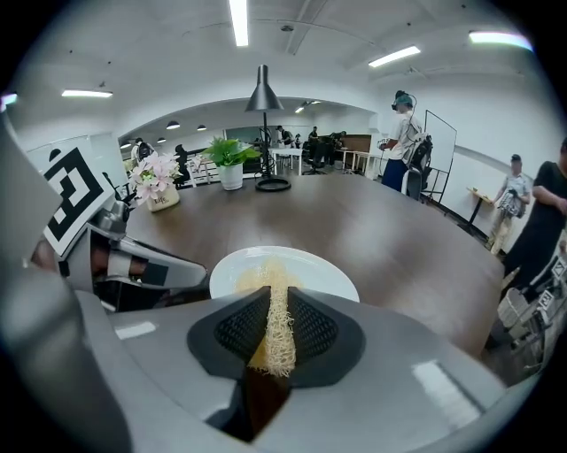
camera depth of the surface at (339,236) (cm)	23
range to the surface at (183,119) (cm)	299
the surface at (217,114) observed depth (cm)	324
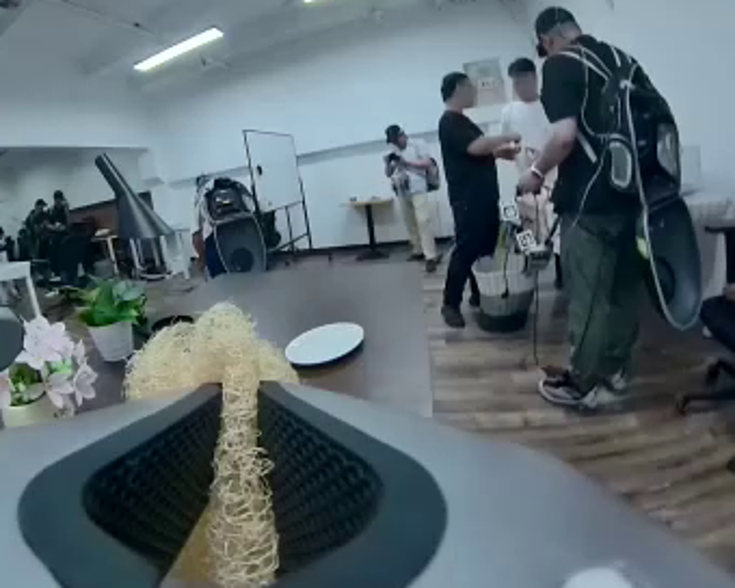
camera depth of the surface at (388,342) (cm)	66
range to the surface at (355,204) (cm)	382
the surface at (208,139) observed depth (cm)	384
